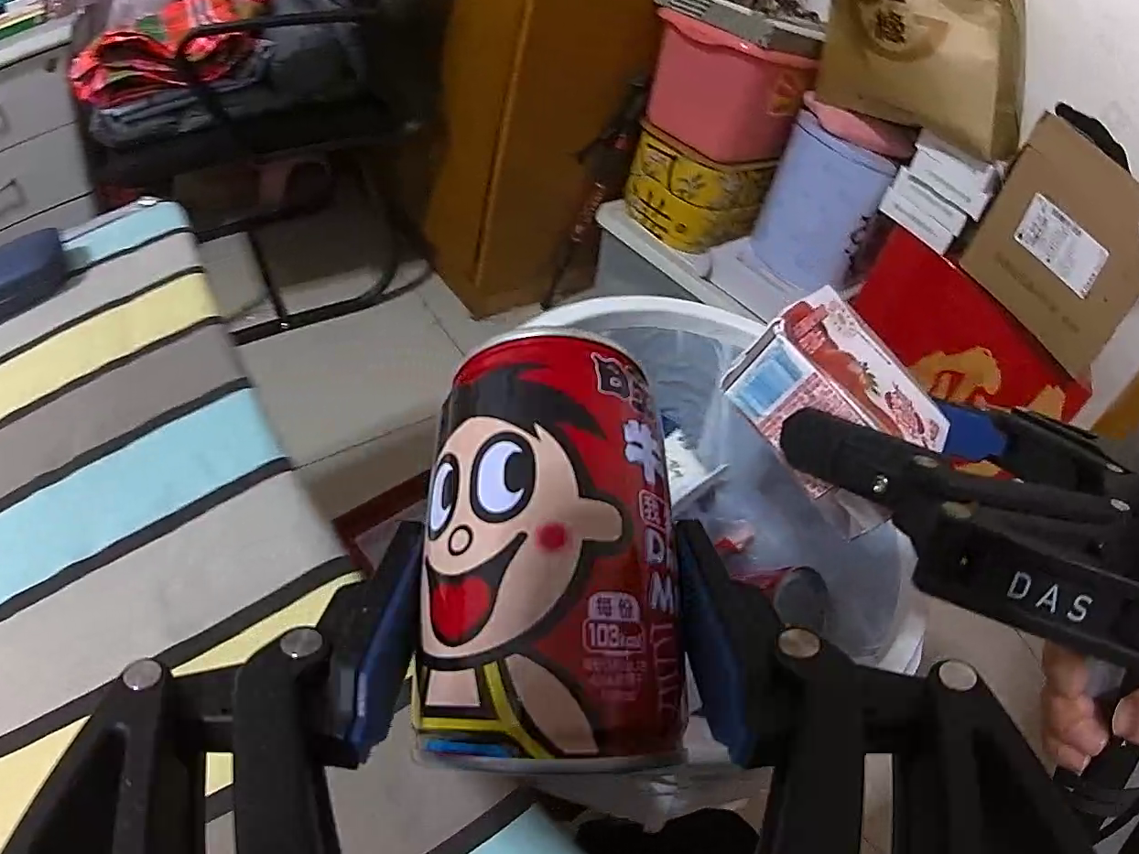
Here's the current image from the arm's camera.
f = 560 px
In this image, is the red can narrower than 4 inches? Return a boolean. -> True
What's the distance from my viewpoint to the red can? Report lengths in inches. Digits only. -> 3.0
